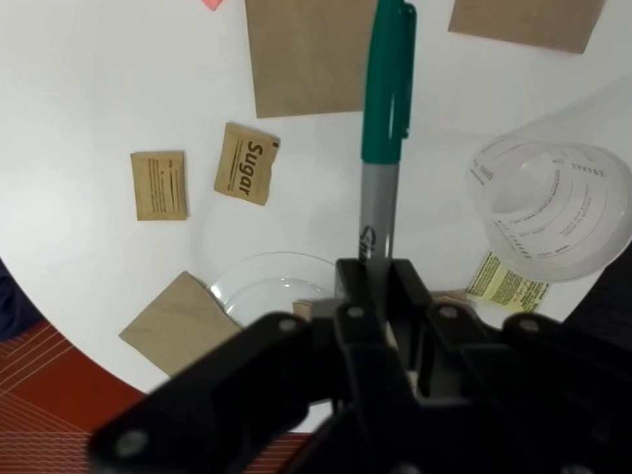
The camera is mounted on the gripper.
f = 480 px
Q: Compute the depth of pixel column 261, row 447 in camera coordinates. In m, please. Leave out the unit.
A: 0.112
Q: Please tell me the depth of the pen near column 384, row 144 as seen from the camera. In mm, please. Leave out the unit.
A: 151
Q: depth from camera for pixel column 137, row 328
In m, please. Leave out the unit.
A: 0.480
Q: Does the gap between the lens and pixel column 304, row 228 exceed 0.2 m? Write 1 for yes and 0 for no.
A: 1
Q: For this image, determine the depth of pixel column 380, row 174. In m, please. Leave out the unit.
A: 0.153
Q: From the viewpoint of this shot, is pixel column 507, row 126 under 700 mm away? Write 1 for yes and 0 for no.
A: 1
